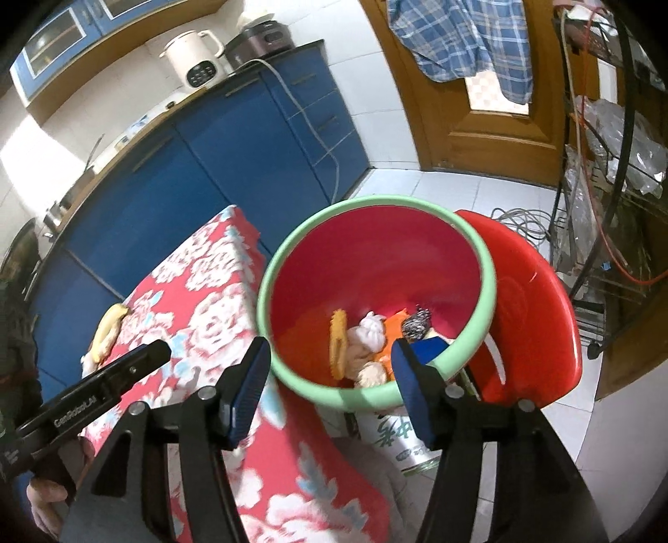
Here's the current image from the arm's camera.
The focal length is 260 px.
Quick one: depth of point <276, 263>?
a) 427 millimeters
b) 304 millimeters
b) 304 millimeters
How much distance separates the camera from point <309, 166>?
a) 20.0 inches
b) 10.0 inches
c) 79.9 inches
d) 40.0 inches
d) 40.0 inches
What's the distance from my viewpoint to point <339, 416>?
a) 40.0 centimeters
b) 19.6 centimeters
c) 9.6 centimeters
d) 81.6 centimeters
a) 40.0 centimeters
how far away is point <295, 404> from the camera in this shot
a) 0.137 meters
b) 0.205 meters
b) 0.205 meters
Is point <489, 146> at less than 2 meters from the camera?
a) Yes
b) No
a) Yes
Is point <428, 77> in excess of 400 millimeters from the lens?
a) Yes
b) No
a) Yes
